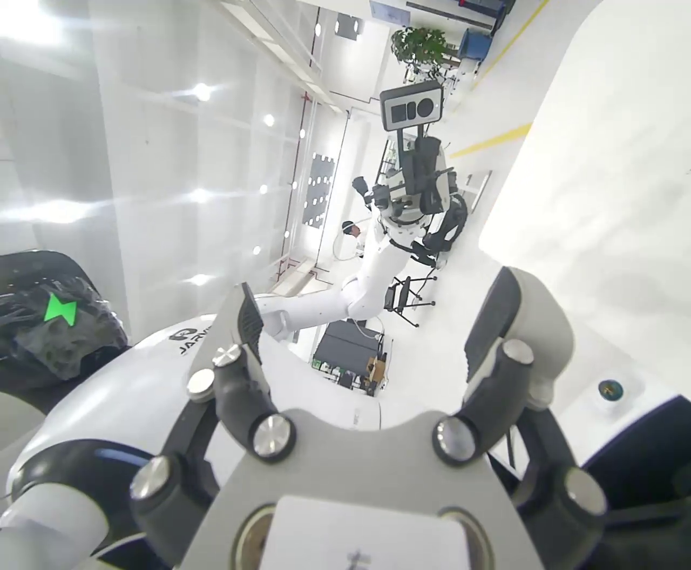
distance camera to the spot at pixel (560, 96) = 569 mm
measured distance the spot at pixel (515, 205) to the spot at pixel (560, 96) = 263 mm
lens-to-spot at pixel (638, 229) distance = 305 mm
distance from camera to the spot at pixel (504, 151) = 2449 mm
the spot at pixel (504, 151) to the spot at pixel (447, 61) straight line = 3593 mm
the spot at pixel (629, 53) observed depth = 403 mm
distance from camera to the spot at pixel (512, 99) = 2681 mm
distance from camera to the spot at pixel (447, 61) = 4675 mm
